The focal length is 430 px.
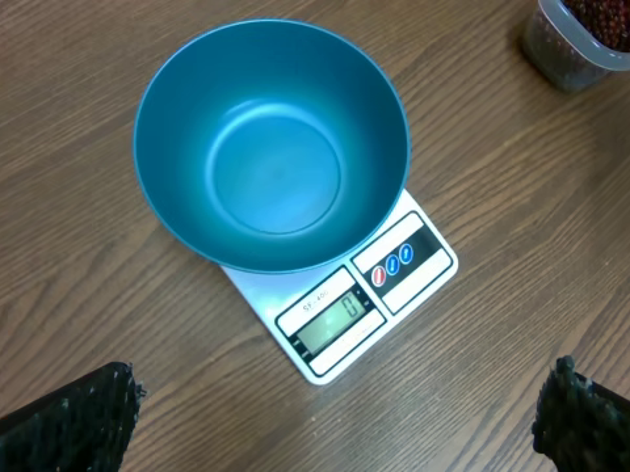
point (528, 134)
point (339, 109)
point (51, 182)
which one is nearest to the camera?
point (339, 109)

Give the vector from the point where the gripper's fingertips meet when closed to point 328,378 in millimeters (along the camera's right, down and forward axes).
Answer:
(5, 71, 218)

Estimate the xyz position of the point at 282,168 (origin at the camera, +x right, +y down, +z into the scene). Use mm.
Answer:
(-24, -51, 327)

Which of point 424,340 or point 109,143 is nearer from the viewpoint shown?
point 424,340

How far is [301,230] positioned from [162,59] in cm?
20.6

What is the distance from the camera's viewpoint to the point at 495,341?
13.38 inches

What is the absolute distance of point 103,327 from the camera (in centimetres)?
32.9

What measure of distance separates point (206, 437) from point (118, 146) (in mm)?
241

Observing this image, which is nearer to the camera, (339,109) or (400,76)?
(339,109)

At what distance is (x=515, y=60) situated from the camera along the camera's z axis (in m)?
0.404

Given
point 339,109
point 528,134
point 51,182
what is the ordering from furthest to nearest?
point 528,134 > point 51,182 > point 339,109

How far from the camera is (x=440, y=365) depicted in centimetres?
33.3

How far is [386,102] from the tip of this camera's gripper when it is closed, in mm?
226

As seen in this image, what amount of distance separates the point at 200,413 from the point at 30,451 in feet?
0.888

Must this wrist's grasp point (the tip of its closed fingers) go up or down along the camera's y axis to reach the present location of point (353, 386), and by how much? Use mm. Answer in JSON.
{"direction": "down", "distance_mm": 82}

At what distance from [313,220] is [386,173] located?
68 millimetres

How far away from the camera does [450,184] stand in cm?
37.0

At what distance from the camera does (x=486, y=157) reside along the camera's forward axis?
378mm

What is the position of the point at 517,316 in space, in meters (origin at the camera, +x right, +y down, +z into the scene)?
(0.170, 0.068, 0.345)

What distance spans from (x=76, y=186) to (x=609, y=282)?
0.457 meters

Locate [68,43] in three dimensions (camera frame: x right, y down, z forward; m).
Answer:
(-0.213, -0.167, 0.384)

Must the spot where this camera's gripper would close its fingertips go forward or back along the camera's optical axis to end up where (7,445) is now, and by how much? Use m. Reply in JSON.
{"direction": "back", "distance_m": 0.031}

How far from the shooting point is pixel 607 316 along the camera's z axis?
0.349 m

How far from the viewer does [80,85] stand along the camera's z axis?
1.231 ft

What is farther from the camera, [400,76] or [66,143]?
[400,76]

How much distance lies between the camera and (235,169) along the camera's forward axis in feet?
1.058

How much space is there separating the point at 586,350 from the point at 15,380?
17.44 inches
